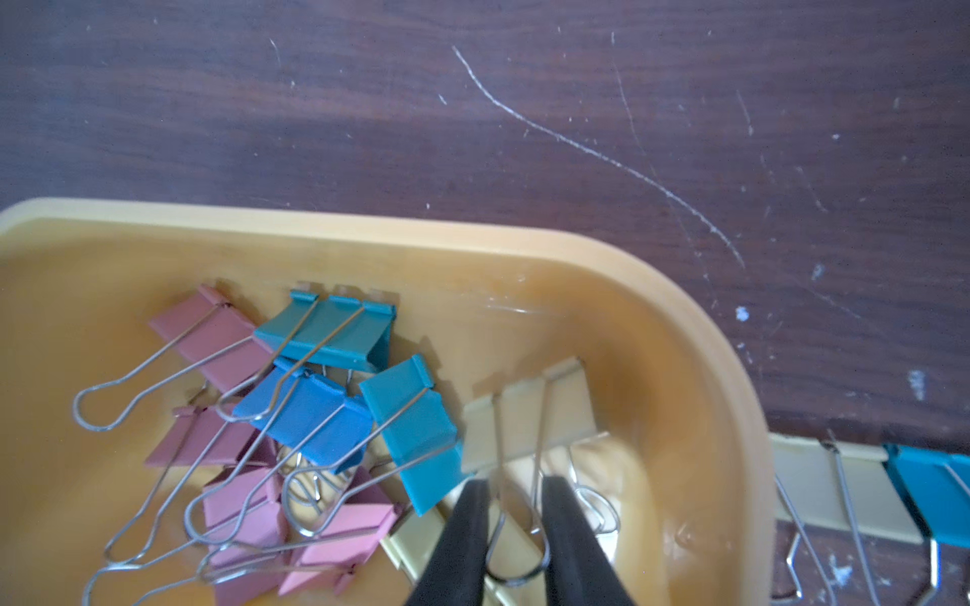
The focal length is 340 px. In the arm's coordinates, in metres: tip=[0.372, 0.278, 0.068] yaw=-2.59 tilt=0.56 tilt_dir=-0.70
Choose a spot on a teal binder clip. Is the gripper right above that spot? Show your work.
Teal binder clip: pixel (345, 329)
Spot straight below the gripper: (515, 461)
Gap right in the image ≈ -0.074 m
Gap up in the image ≈ 0.044 m
Image right, in the arm's axes = (cos(yaw), sin(yaw)) = (cos(-2.59), sin(-2.59)) = (-0.852, -0.524)
Image up, in the arm's axes = (-sin(yaw), cos(yaw)) = (0.524, -0.852)
Move = gap right × image right + gap up × image up = -0.074 × (-0.852, -0.524) + 0.044 × (0.524, -0.852) = (0.086, 0.001) m
New position = tip + move = (0.372, 0.278) + (0.086, 0.001) = (0.458, 0.279) m
Length of the move = √(0.086² + 0.001²) = 0.086 m
Lined up (within 0.02 m)? 0.086 ≥ 0.02, so no
